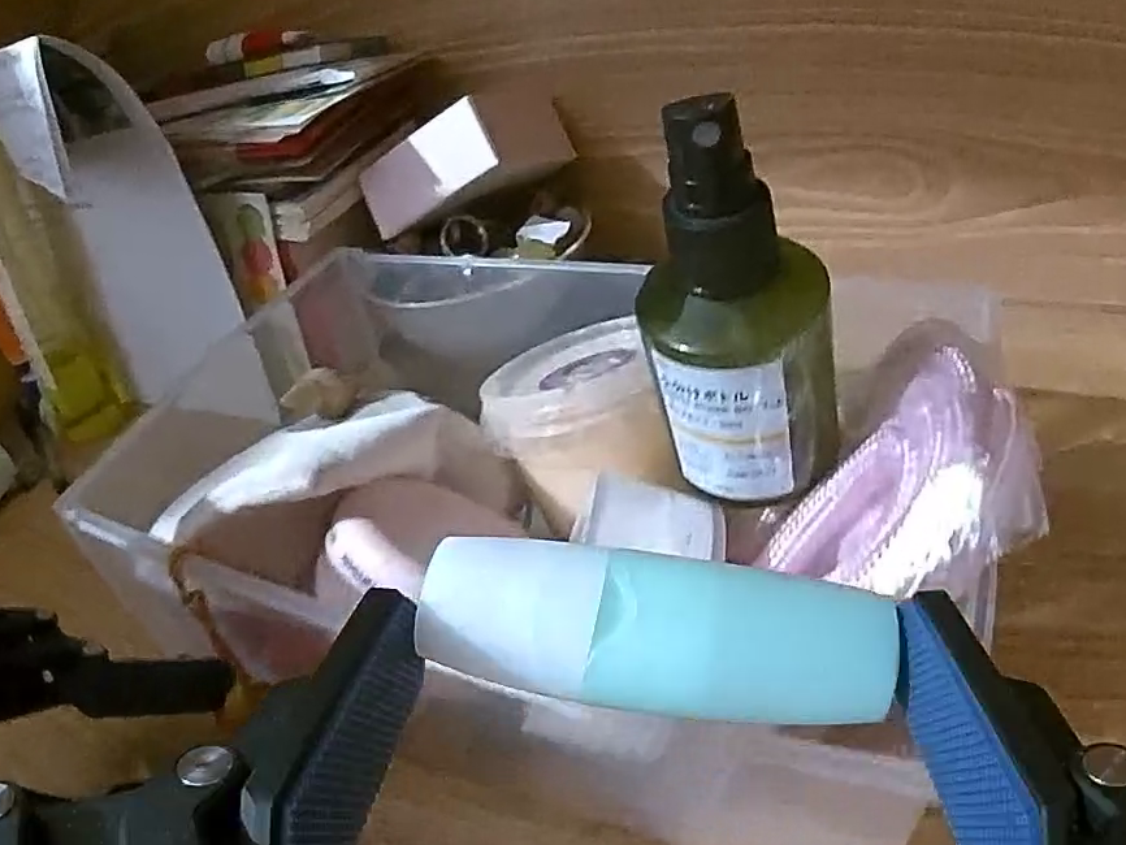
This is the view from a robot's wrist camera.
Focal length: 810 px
Question: Suppose the image is mirrored across its vertical midline. Is the green spray bottle at pixel (x=744, y=346) then left or right of centre?
1) right
2) left
Answer: 2

Question: After rotating the image 360 degrees, is the green spray bottle at pixel (x=744, y=346) on the left or right of the pink coil pack at pixel (x=926, y=502)?
1) right
2) left
Answer: 2

